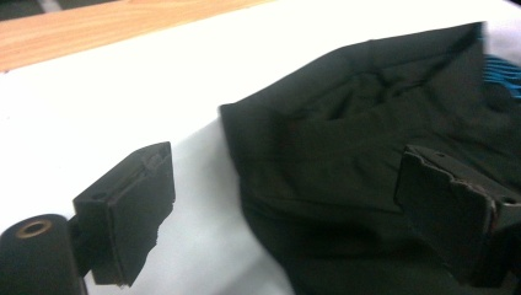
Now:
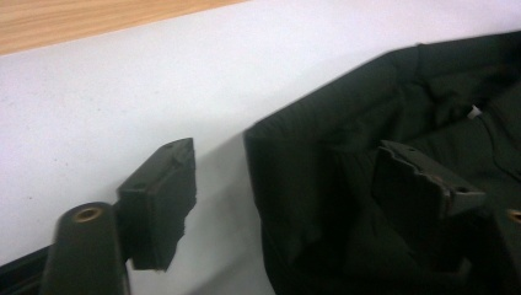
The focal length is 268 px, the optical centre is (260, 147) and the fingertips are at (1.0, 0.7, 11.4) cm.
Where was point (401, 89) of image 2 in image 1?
[357, 77]
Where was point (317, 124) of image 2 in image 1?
[284, 105]
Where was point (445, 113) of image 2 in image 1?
[391, 94]
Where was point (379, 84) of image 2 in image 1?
[333, 72]
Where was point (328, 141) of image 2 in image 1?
[293, 118]
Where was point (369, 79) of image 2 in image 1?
[324, 68]
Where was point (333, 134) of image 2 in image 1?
[297, 113]
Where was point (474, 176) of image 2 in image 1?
[407, 138]
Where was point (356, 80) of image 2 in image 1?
[313, 70]
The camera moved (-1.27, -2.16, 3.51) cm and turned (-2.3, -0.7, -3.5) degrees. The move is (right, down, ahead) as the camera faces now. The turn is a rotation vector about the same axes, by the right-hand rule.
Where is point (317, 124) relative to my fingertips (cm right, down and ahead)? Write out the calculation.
Same point in image 1: (284, 105)
Lens distortion: small
Corrected for the turn = (284, 105) rotated by (2.3, 0.7, 3.5) degrees = (290, 96)
Disparity in y = 96 - 124 = -28 px
Pixels from centre = 96 - 147 = -51 px
Depth = (focal length * move down - pixels from centre * move ahead) / disparity = (268 * (-2.16) - (-51) * 3.51) / (-28) = (-578.88 - (-179.01)) / (-28) = -399.87 / (-28) = 14.3 cm
Right of the camera = (x - centre x) * depth / focal length = (317 - 260) * 14.3 / 268 = 3.0 cm
Down from the camera = (y - centre y) * depth / focal length = (124 - 147) * 14.3 / 268 = -1.2 cm
Offset = (right, down, depth) - fingertips = (3.0, -1.2, 14.3) - (1.0, 0.7, 11.4) = (2.0, -1.9, 2.9) cm
Between the fingers? no
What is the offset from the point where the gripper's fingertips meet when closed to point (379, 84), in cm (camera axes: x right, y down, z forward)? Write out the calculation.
Same point in image 1: (333, 72)
Lens distortion: small
Corrected for the turn = (333, 72) rotated by (2.3, 0.7, 3.5) degrees = (342, 65)
Disparity in x = 342 - 379 = -37 px
Pixels from centre = 342 - 260 = 82 px
Depth = (focal length * move right - pixels from centre * move ahead) / disparity = (268 * (-1.27) - 82 * 3.51) / (-37) = (-340.36 - 287.82) / (-37) = -628.18 / (-37) = 17.0 cm
Right of the camera = (x - centre x) * depth / focal length = (379 - 260) * 17.0 / 268 = 7.5 cm
Down from the camera = (y - centre y) * depth / focal length = (84 - 147) * 17.0 / 268 = -4.0 cm
Offset = (right, down, depth) - fingertips = (7.5, -4.0, 17.0) - (1.0, 0.7, 11.4) = (6.5, -4.7, 5.6) cm
Between the fingers? no
